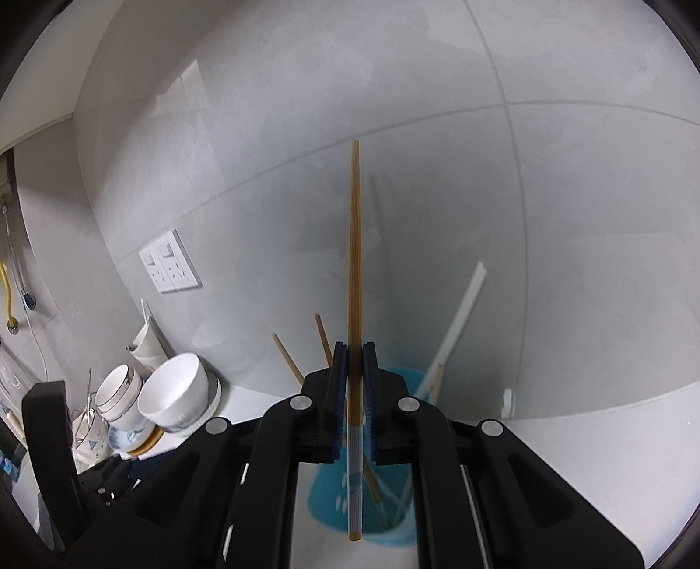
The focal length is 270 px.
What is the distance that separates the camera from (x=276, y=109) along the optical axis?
0.176 metres

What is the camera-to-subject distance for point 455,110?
0.137 meters

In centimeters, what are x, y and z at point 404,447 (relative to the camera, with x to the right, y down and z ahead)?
(1.4, 4.6, 6.6)

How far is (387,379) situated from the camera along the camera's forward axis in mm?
96

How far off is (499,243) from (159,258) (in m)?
0.446

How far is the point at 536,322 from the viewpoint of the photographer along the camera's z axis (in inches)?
7.60

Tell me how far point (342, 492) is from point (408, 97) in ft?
1.032

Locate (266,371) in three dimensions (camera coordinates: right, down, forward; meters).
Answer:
(-0.142, 0.137, 0.397)

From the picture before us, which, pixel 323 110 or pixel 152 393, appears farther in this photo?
pixel 152 393

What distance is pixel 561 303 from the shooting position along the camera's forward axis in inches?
6.88

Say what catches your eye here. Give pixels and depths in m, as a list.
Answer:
- chopstick (353,280): 0.133 m

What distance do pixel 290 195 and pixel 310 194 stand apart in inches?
0.78

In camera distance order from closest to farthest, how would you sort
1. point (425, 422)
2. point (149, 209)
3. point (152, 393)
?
1. point (425, 422)
2. point (149, 209)
3. point (152, 393)

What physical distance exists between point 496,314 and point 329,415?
18.0 centimetres

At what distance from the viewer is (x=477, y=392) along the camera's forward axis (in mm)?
260

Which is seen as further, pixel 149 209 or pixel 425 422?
pixel 149 209

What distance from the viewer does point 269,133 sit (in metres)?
0.189

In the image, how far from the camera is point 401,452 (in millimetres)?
66
